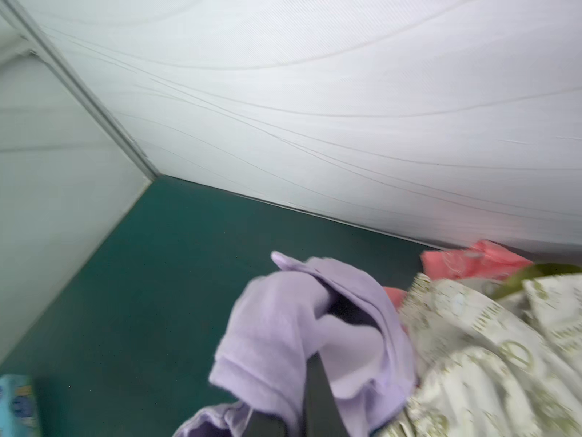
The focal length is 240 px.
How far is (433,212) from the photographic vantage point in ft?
1.495

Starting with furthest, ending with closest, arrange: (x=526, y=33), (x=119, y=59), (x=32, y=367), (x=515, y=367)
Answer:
(x=32, y=367), (x=119, y=59), (x=515, y=367), (x=526, y=33)

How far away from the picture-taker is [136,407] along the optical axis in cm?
44.1

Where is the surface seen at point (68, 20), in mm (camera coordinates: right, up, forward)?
(-403, 335, 427)

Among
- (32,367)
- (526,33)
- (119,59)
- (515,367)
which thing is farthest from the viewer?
(32,367)

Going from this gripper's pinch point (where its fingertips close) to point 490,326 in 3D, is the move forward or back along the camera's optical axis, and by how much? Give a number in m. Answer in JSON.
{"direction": "forward", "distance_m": 0.205}

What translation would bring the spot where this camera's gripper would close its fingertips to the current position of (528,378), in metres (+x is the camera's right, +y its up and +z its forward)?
(0.254, -0.110, 0.173)

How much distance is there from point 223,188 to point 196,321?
1.095ft

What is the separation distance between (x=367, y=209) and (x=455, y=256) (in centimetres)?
17.5

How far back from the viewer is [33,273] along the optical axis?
0.580 m

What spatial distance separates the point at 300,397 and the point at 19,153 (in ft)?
2.476

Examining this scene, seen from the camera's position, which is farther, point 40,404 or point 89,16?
point 40,404

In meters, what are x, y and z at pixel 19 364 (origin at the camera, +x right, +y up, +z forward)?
(-0.580, -0.291, 0.515)

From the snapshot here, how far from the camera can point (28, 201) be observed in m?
0.541

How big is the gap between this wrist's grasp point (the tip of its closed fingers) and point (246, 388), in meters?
0.026

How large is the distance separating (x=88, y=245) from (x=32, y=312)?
0.182 m

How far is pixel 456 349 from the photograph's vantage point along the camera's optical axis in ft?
1.038

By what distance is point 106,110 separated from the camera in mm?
610

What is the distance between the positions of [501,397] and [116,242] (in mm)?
804

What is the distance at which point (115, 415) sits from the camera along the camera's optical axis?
0.439 metres

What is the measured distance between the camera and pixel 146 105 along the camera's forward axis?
1.742 ft

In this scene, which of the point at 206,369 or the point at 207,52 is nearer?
the point at 207,52

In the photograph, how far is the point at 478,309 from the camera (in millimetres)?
320

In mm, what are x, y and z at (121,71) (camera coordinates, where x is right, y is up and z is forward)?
(-340, 275, 476)

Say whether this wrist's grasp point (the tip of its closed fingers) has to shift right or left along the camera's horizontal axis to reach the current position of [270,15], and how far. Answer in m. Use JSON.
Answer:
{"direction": "left", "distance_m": 0.022}

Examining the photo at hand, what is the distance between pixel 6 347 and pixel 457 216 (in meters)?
1.008

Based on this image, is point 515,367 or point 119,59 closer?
point 515,367
